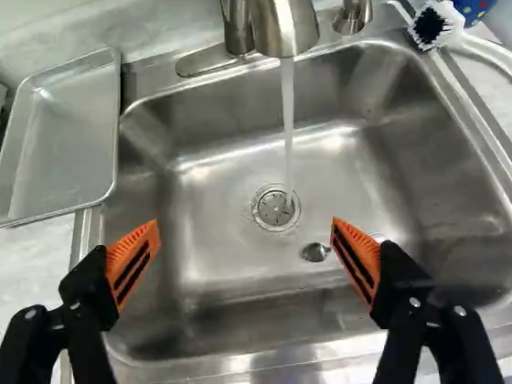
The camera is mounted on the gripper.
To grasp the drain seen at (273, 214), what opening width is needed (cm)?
I'd put it at 11.2cm.
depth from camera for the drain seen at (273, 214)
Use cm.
Looks like 50.9cm.
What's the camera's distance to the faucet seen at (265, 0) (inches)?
The faucet seen at (265, 0) sits about 6.2in away.
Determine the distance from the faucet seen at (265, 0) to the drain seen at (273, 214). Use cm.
41.9cm or so.
